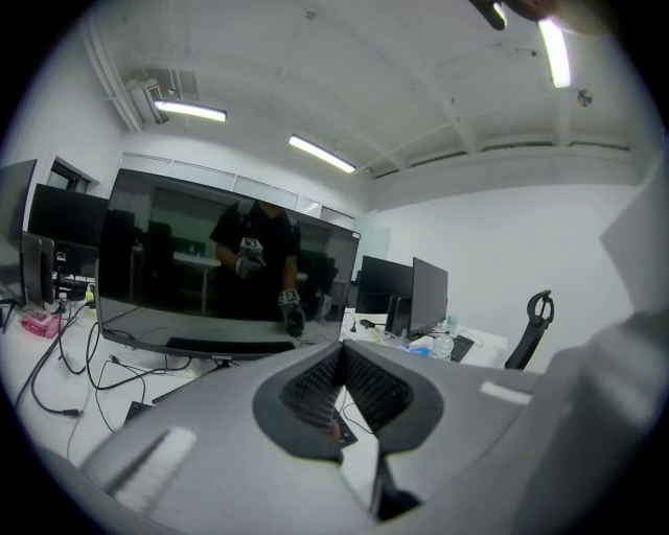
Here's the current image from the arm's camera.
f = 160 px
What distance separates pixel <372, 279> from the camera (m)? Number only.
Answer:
0.981
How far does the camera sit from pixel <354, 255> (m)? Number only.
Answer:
0.446
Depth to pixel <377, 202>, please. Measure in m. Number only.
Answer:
3.451
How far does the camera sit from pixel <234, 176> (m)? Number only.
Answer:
2.134
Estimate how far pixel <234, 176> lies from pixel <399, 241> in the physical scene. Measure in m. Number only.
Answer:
3.103
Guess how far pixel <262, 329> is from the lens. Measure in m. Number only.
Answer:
0.323
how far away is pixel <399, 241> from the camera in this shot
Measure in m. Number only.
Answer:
2.750
